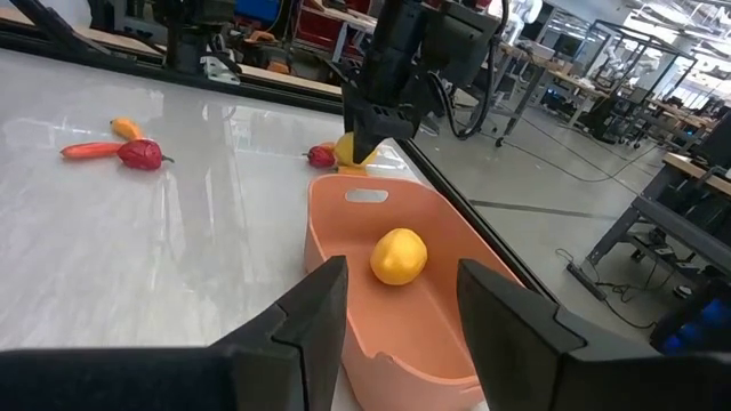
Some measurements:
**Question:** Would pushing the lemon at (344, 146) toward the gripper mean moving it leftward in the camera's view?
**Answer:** No

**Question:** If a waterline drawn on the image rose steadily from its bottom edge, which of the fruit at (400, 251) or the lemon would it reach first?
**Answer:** The fruit

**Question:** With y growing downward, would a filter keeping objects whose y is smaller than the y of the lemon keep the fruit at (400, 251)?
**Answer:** No

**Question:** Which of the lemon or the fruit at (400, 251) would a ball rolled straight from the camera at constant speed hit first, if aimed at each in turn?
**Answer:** The fruit

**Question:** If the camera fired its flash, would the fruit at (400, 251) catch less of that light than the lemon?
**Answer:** No

